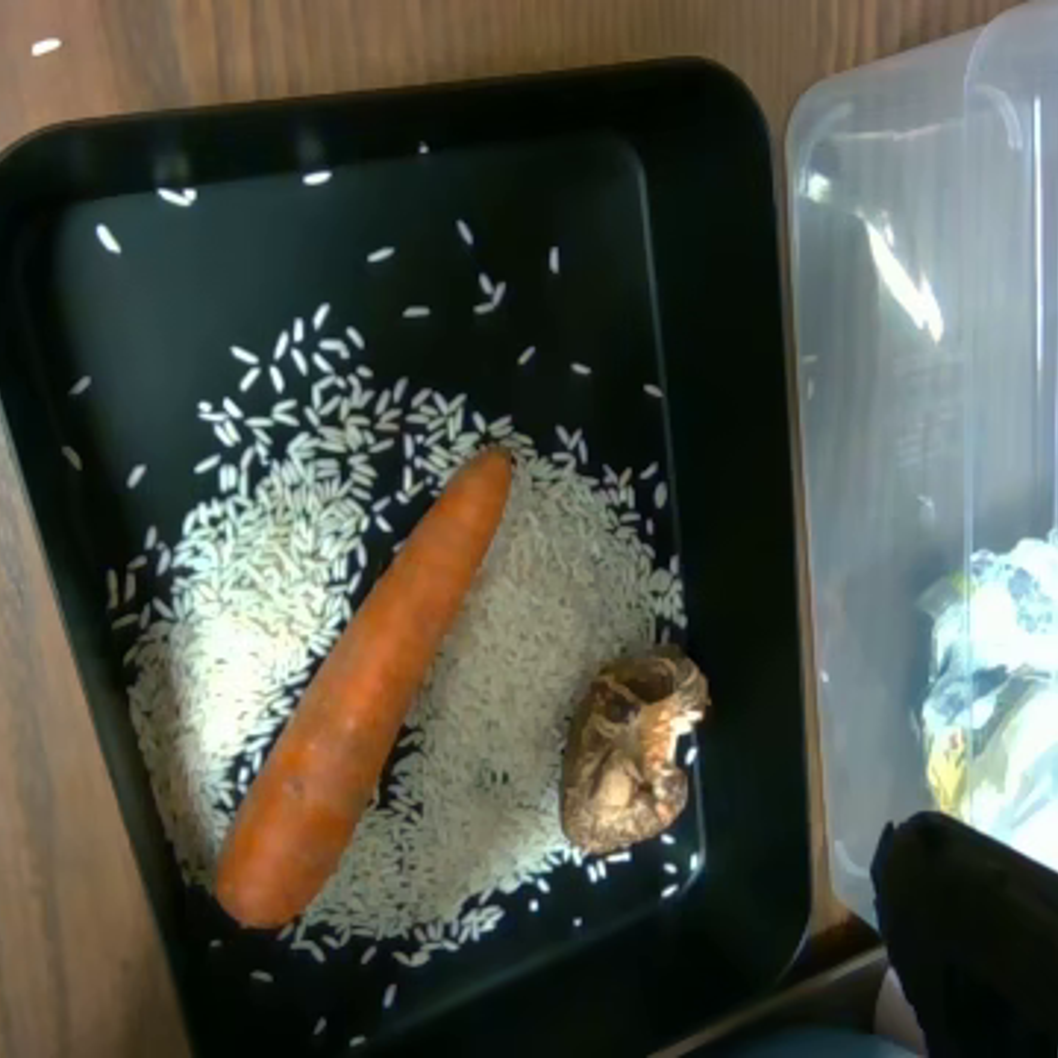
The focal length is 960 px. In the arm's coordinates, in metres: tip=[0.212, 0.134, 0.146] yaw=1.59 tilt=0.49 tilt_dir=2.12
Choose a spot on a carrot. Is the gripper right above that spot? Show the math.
Carrot: pixel (310, 794)
Going straight down, the gripper lands at: (158, 544)
Error right in the image ≈ 0.029 m
Error up in the image ≈ -0.061 m
Image right, in the arm's axes = (cos(yaw), sin(yaw)) = (cos(1.59), sin(1.59)) = (-0.019, 1.000)
Image up, in the arm's axes = (-sin(yaw), cos(yaw)) = (-1.000, -0.019)
Move = error right * image right + error up * image up = 0.029 * (-0.019, 1.000) + (-0.061) * (-1.000, -0.019) = (0.060, 0.030) m
New position = tip + move = (0.212, 0.134) + (0.060, 0.030) = (0.272, 0.164) m
Length of the move = sqrt(0.060^2 + 0.030^2) = 0.067 m
Lined up (within 0.02 m)? 0.067 >= 0.02, so no
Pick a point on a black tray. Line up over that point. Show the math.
Black tray: pixel (603, 163)
Going straight down, the gripper lands at: (158, 544)
Error right in the image ≈ 0.121 m
Error up in the image ≈ 0.096 m
Image right, in the arm's axes = (cos(yaw), sin(yaw)) = (cos(1.59), sin(1.59)) = (-0.019, 1.000)
Image up, in the arm's axes = (-sin(yaw), cos(yaw)) = (-1.000, -0.019)
Move = error right * image right + error up * image up = 0.121 * (-0.019, 1.000) + 0.096 * (-1.000, -0.019) = (-0.098, 0.119) m
New position = tip + move = (0.212, 0.134) + (-0.098, 0.119) = (0.114, 0.253) m
Length of the move = sqrt((-0.098)^2 + 0.119^2) = 0.154 m
Already lined up (within 0.02 m)? 0.154 >= 0.02, so no
